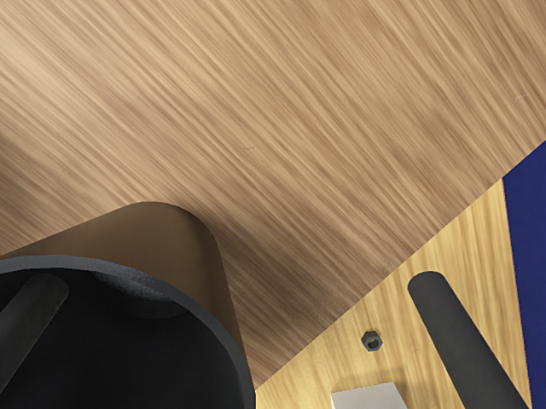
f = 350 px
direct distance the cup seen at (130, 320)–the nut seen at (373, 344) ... 0.13 meters
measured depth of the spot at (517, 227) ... 0.59 meters
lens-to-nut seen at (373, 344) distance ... 0.19 meters
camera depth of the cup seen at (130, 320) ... 0.17 meters
